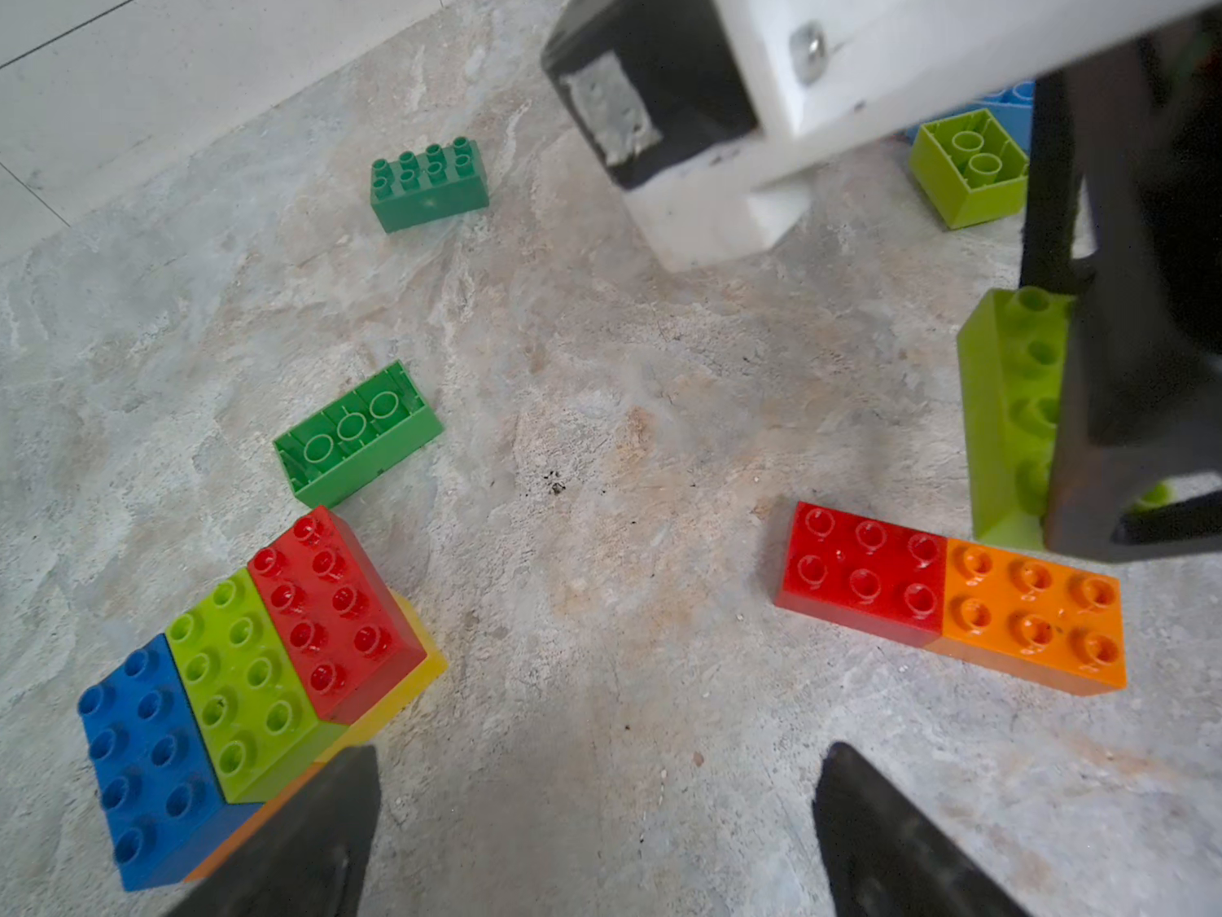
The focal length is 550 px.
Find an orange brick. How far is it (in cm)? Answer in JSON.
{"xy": [1035, 623], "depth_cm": 16.2}
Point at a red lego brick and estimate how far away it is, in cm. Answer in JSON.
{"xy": [866, 568], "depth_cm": 17.7}
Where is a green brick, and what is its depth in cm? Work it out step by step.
Location: (427, 189)
Edges: (370, 199), (482, 169)
Size in pixels = sqrt((482 - 370)^2 + (199 - 169)^2) = 116 px
Real size: about 6.3 cm
Distance from the camera = focal length * real size / size in pixels = 550 * 6.3 / 116 = 29.9 cm
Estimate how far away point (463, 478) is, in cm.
23.6
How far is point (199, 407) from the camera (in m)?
0.278
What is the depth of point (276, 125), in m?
0.388
